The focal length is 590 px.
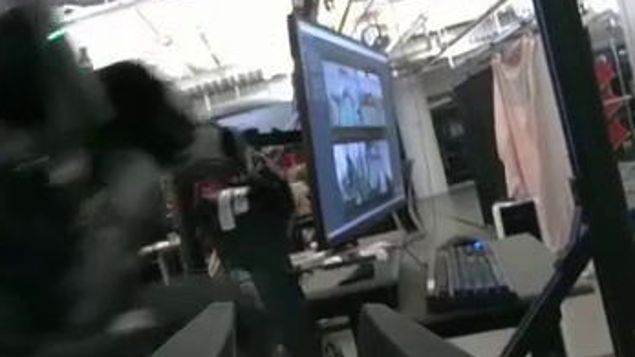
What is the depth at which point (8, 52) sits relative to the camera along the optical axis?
218 millimetres

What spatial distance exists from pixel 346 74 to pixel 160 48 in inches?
137.18

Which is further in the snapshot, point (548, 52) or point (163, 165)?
point (548, 52)

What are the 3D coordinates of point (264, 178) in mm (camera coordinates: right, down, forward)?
(-50, 1, 537)

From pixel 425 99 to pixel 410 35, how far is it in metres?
0.503

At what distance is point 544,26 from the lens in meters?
0.690

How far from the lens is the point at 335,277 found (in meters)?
1.219

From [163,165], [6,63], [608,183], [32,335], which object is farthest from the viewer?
[608,183]

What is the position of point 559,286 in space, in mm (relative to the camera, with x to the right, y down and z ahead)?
(273, 125, 704)

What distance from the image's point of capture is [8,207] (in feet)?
0.570

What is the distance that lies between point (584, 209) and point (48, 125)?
2.029 ft

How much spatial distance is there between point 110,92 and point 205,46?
14.543 feet

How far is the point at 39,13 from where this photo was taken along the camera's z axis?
0.226 meters

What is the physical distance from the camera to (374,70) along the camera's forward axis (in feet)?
4.936

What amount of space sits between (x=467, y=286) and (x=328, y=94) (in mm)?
444

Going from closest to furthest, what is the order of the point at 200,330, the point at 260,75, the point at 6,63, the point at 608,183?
the point at 200,330
the point at 6,63
the point at 608,183
the point at 260,75

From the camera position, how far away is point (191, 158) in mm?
347

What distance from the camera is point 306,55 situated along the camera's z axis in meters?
1.074

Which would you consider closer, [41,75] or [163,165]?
[41,75]

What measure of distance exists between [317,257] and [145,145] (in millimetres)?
1136

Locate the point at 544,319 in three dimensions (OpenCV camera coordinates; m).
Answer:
(0.260, 0.165, 0.710)

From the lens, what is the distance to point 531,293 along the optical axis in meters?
1.038

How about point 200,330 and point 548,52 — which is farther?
point 548,52
